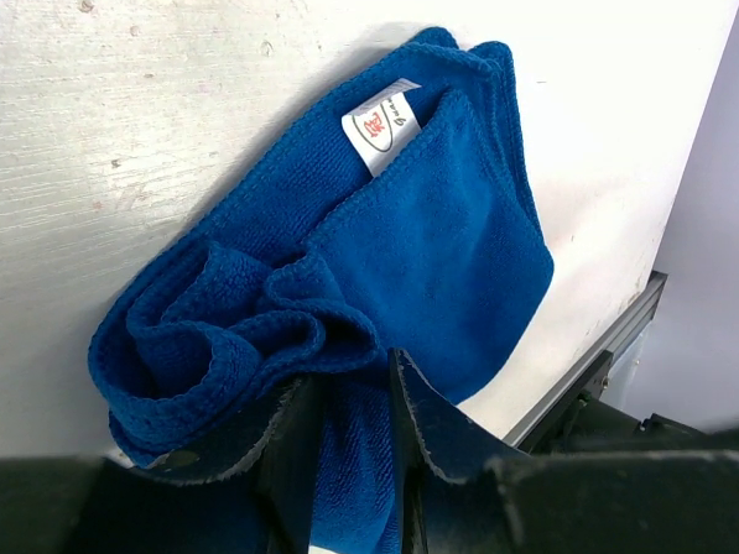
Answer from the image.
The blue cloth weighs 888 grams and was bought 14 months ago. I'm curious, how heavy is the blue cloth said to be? The blue cloth is said to weigh 888 grams.
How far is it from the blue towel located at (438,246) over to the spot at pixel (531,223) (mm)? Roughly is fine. 55
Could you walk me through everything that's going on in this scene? A crumpled blue cloth with a small white label lies on a scuffed, pale surface. Dark gripper fingers reach in from the bottom of the picture, right up against the cloth. On the right, beyond the edge of the surface, there is a dark bar and a plain greyish area.
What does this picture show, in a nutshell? It shows a dark gripper at a folded, rumpled blue cloth on a worn white surface.
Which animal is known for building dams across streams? The beaver
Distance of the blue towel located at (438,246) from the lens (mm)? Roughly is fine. 187
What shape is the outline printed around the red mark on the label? The outline is rounded, like a circle or an oval.
